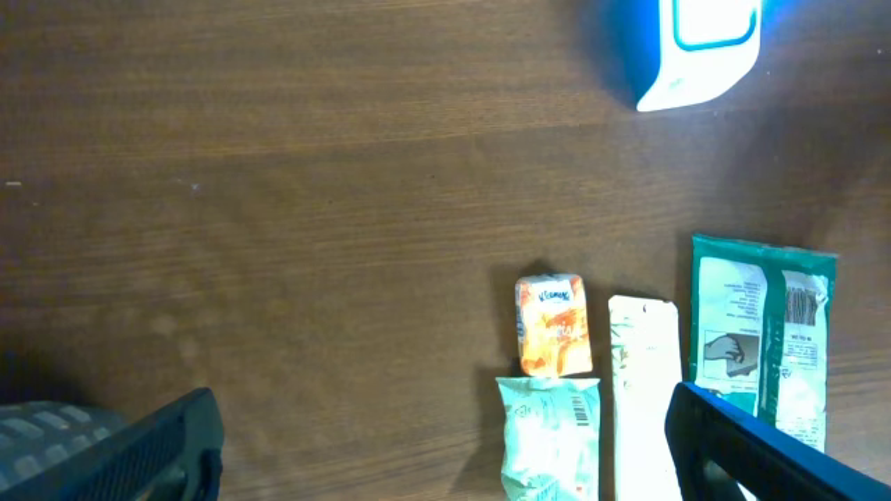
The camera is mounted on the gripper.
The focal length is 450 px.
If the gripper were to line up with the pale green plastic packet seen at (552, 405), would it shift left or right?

right

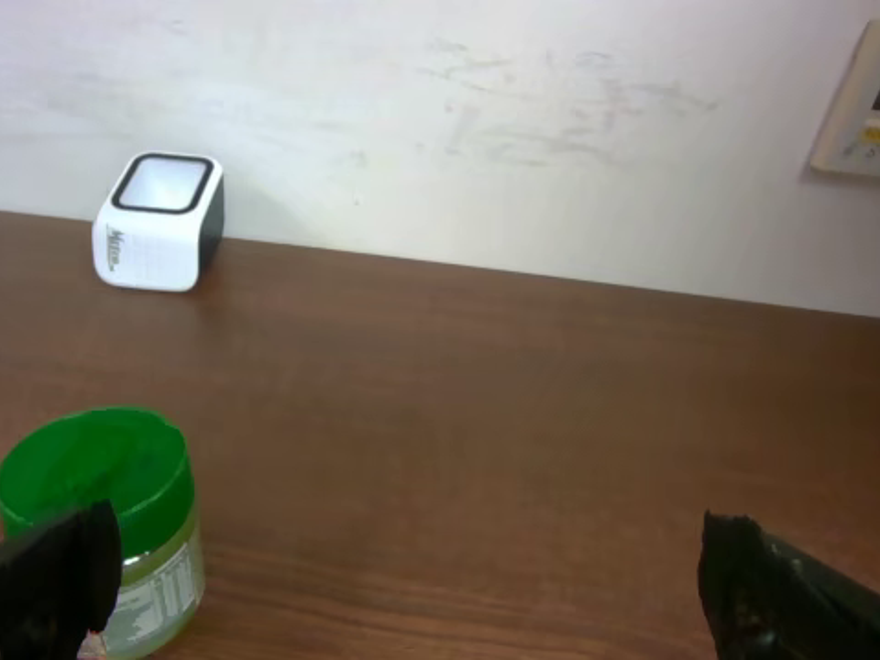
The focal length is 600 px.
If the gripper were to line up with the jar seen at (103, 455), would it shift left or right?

left

